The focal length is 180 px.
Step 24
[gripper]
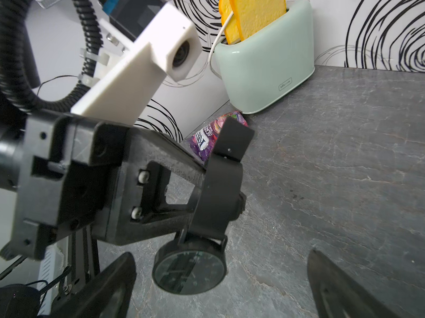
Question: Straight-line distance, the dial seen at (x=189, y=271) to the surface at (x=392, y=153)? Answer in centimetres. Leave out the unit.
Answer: 34.3

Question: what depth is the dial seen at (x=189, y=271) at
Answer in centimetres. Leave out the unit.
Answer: 9.8

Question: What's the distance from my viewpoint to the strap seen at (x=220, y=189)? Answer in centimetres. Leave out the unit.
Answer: 9.5

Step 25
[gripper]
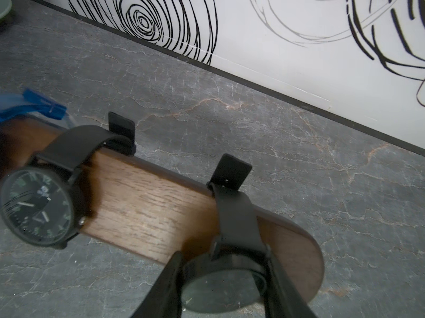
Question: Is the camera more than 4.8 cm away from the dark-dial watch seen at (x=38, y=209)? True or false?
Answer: True.

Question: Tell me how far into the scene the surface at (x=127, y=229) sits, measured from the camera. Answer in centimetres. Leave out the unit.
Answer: 10.0

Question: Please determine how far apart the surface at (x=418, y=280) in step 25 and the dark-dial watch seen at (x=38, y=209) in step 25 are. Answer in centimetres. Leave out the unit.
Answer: 44.4

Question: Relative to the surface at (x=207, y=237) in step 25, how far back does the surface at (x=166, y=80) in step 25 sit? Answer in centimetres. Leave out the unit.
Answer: 23.4

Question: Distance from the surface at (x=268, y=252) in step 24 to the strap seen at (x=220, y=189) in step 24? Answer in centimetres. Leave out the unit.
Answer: 20.8

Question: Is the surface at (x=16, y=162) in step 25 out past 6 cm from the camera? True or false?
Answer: True.

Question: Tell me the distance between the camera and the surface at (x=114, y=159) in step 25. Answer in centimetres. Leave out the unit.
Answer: 10.2

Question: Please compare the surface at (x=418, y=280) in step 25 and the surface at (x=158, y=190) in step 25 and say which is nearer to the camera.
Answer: surface at (x=158, y=190) in step 25

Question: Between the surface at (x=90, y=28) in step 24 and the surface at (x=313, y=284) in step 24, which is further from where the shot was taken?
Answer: surface at (x=90, y=28) in step 24

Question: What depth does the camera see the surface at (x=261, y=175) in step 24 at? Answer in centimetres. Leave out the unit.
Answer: 33.9

